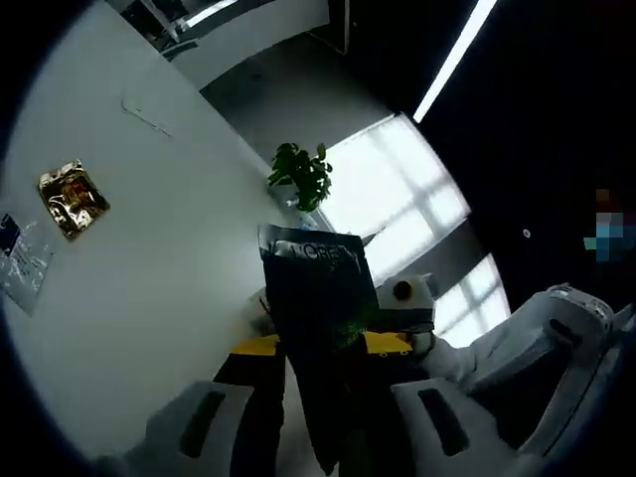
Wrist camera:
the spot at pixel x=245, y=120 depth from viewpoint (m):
2.43
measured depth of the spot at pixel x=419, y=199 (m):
2.48
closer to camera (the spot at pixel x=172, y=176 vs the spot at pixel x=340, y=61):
spot at pixel x=172, y=176
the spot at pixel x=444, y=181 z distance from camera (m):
2.46
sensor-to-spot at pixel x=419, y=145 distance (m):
2.48
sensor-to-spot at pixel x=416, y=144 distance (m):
2.48
